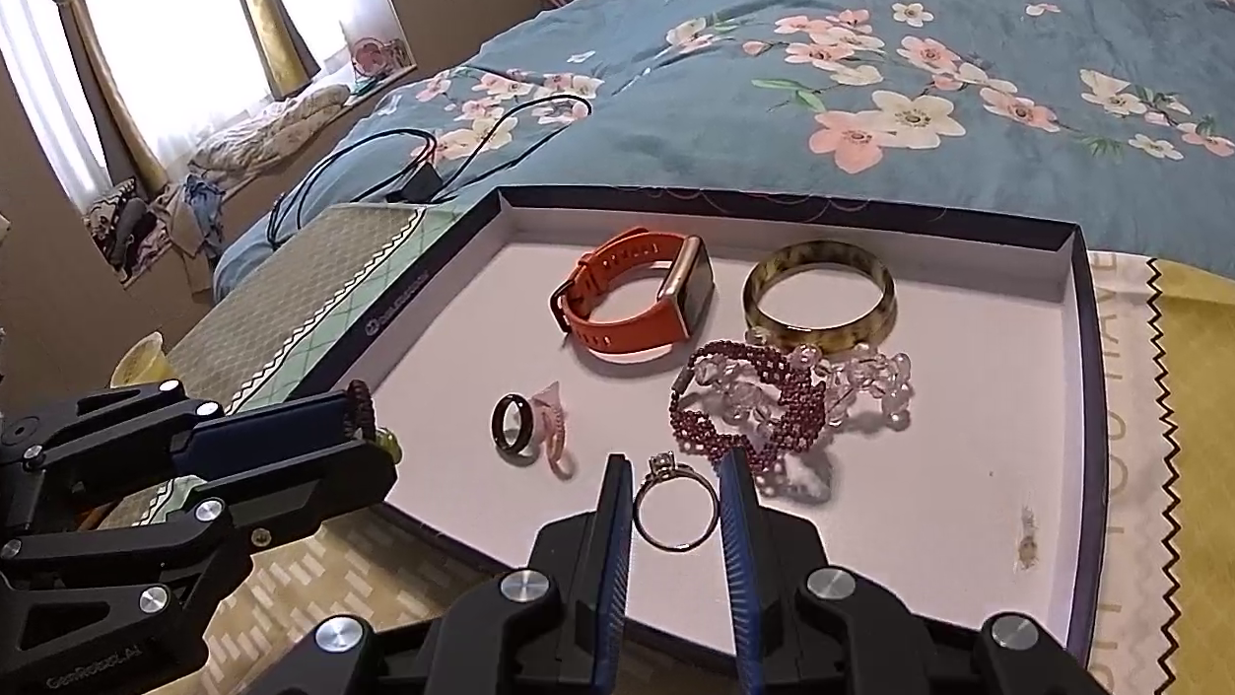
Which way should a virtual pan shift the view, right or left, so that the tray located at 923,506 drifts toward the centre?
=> right
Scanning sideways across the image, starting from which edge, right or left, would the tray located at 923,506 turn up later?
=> left
